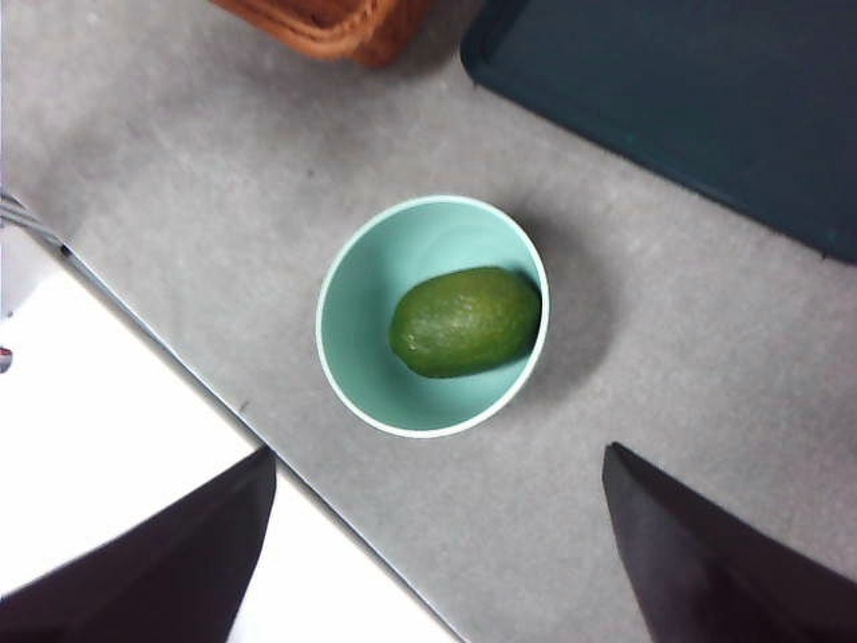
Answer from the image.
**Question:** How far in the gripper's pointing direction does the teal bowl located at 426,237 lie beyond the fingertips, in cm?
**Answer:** about 21.6 centimetres

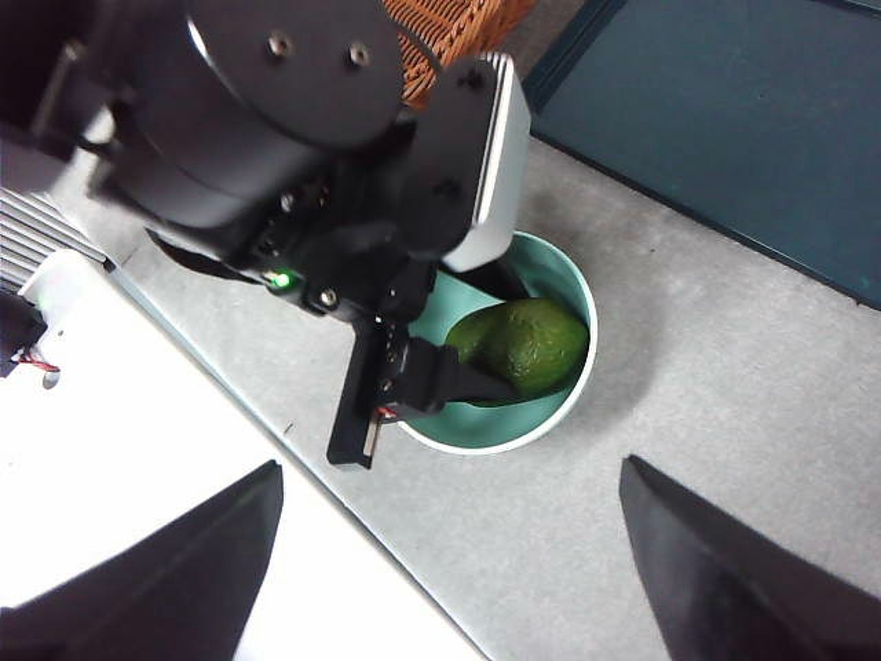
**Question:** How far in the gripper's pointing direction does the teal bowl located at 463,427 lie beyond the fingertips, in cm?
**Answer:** about 18.5 centimetres

